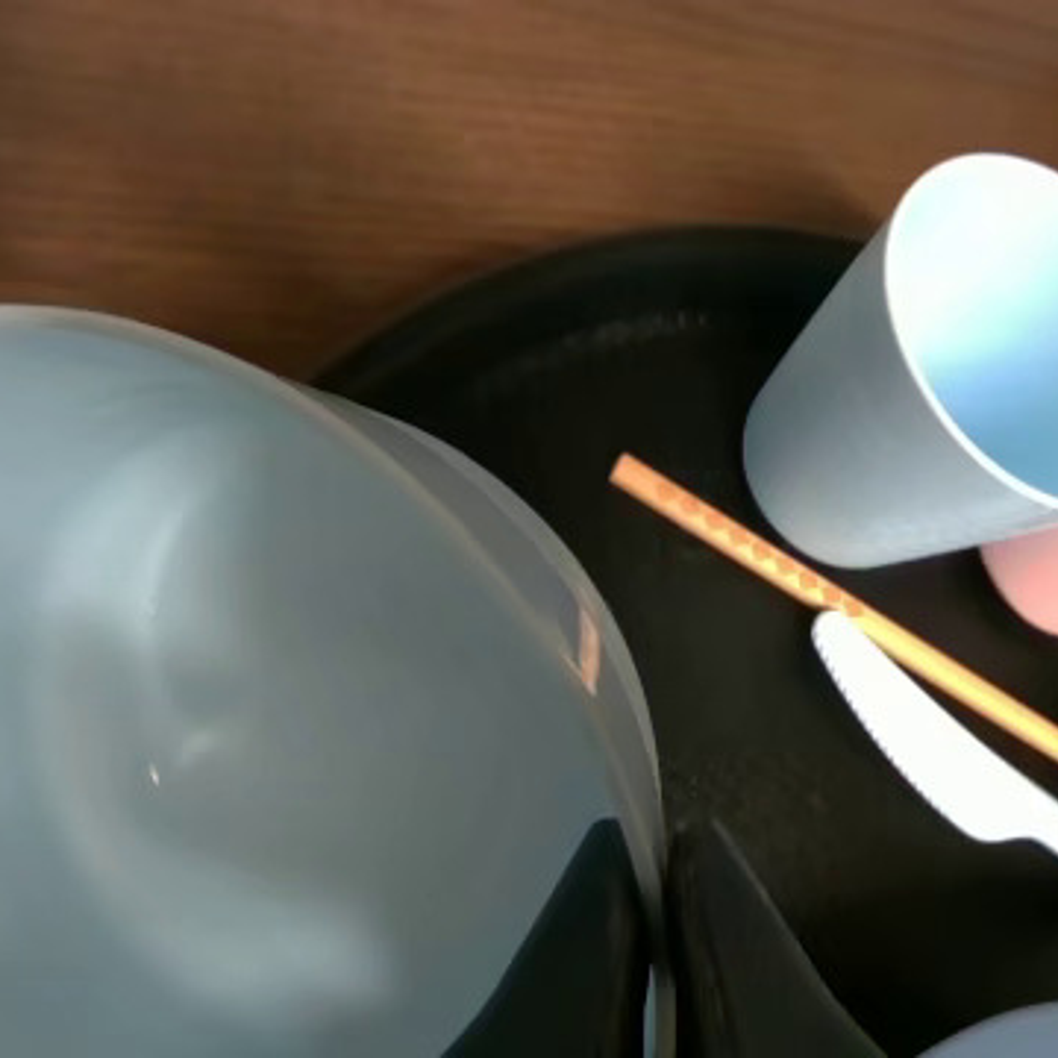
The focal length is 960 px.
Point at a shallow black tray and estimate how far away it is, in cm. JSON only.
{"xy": [598, 354], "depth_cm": 24.2}
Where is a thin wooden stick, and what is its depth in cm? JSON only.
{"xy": [642, 483], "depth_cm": 23.4}
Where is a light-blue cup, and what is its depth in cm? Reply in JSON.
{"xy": [1000, 398], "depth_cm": 22.8}
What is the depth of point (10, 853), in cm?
13.1
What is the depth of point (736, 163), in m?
0.288
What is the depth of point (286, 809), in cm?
14.4
